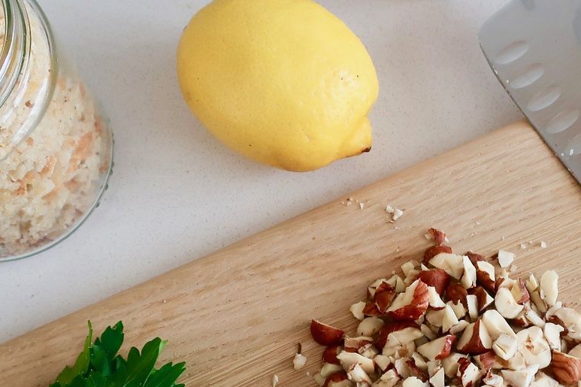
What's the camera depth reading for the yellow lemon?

Approximately 35 centimeters.

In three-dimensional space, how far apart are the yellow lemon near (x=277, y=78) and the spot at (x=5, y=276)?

Approximately 14 centimeters.

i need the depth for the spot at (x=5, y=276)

Approximately 40 centimeters.

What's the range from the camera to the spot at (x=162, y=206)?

Approximately 41 centimeters.

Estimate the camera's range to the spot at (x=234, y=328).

Approximately 38 centimeters.

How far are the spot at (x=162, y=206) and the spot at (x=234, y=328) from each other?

Approximately 6 centimeters.

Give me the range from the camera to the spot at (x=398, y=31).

Approximately 42 centimeters.

